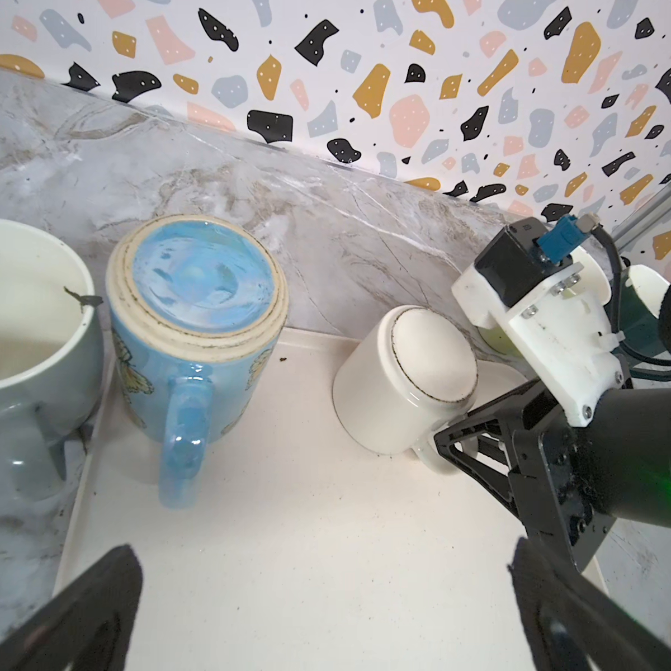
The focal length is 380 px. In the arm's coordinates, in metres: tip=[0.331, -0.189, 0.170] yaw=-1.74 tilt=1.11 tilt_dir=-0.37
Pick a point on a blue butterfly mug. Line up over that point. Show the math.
Blue butterfly mug: at (200, 325)
Spot straight below the gripper: (230, 599)
Gap right in the image ≈ -0.043 m
Gap up in the image ≈ 0.088 m
Image right, in the arm's axes = (cos(yaw), sin(yaw)) = (cos(-1.74), sin(-1.74)) = (-0.168, -0.986)
Image up, in the arm's axes = (-sin(yaw), cos(yaw)) = (0.986, -0.168)
Move = gap right · image right + gap up · image up = -0.043 · (-0.168, -0.986) + 0.088 · (0.986, -0.168) = (0.094, 0.028) m
Goal = tip + move = (0.331, -0.189) + (0.094, 0.028) = (0.425, -0.161) m
Length of the move = √(0.094² + 0.028²) = 0.098 m
Lined up before the move (within 0.02 m)? 0.098 ≥ 0.02, so no
